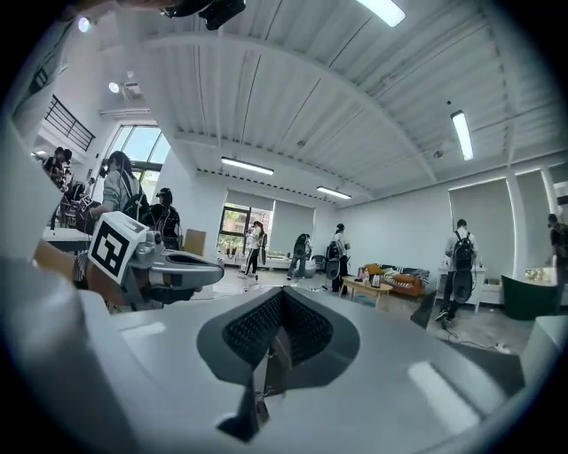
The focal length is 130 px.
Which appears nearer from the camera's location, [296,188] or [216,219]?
[216,219]

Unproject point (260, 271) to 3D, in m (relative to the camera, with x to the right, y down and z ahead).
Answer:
(-0.746, 1.551, 3.991)

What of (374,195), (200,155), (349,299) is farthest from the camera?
(374,195)

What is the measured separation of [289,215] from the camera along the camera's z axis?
5.022 m

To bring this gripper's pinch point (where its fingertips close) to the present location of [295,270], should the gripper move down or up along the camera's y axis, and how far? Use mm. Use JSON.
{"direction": "down", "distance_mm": 1371}

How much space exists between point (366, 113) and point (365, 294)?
3.501 m

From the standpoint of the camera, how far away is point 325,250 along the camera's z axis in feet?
17.248

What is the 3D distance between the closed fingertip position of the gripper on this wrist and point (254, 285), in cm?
303.6

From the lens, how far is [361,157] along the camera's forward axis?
242.9 cm

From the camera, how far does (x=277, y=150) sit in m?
2.668

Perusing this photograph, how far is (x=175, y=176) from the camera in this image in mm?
3630

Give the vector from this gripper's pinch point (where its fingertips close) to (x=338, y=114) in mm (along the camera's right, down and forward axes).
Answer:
(811, -1650, 1482)

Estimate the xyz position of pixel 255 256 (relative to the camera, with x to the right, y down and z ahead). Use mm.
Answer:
(-790, 934, 3501)

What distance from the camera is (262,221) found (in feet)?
15.738

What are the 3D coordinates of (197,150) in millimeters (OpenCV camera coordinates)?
(-2181, -1808, 2773)

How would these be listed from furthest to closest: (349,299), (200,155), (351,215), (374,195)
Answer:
(351,215) > (374,195) > (200,155) > (349,299)

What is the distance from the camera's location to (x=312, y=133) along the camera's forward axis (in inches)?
81.45

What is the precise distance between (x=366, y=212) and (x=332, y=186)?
155.2cm

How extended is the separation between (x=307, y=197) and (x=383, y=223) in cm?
289.5

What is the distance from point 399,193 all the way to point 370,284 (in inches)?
117.96

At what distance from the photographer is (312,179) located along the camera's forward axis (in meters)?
3.838

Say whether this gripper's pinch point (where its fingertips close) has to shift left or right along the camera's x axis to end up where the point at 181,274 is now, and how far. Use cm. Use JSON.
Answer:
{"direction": "left", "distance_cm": 12.9}

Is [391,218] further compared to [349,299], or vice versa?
[391,218]

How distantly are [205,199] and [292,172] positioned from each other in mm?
2922

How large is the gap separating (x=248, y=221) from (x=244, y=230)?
0.352m

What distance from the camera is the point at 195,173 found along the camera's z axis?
12.674 ft

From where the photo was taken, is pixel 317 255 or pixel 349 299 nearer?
pixel 349 299
